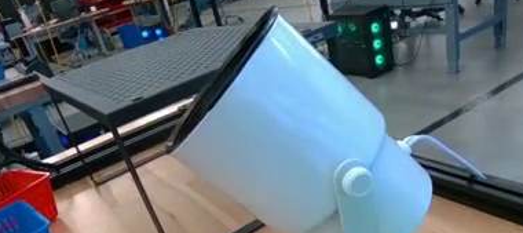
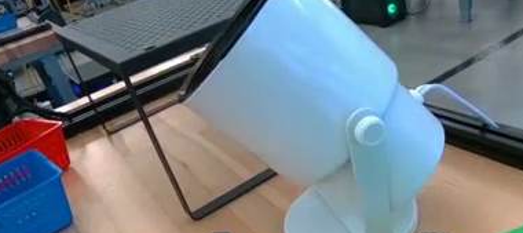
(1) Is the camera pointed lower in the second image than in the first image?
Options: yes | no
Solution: yes
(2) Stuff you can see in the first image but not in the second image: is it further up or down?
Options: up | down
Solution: up
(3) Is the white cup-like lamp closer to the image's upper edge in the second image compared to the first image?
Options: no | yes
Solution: yes
